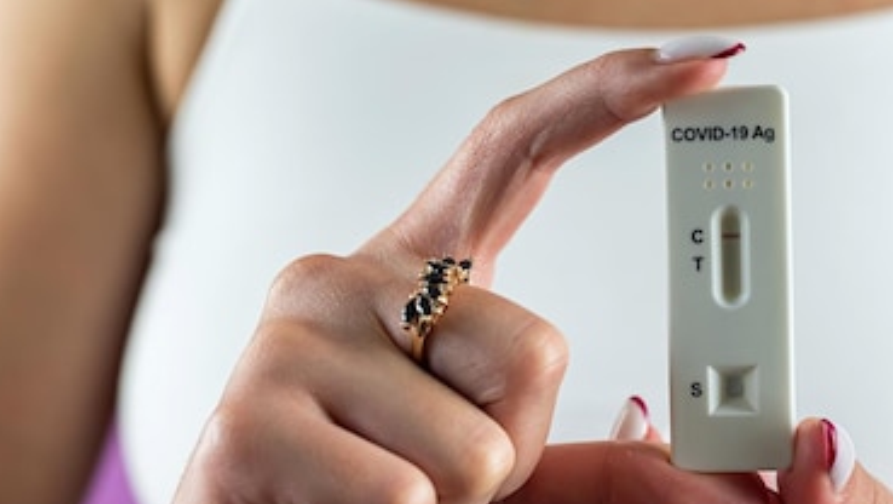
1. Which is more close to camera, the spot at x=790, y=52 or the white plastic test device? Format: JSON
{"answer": "white plastic test device"}
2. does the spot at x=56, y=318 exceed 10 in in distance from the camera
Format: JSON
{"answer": true}
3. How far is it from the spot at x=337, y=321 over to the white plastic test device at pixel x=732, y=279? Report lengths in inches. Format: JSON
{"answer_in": 3.0}
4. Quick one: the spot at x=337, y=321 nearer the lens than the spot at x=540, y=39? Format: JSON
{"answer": true}
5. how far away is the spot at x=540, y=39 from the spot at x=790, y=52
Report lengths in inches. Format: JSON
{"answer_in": 2.4}
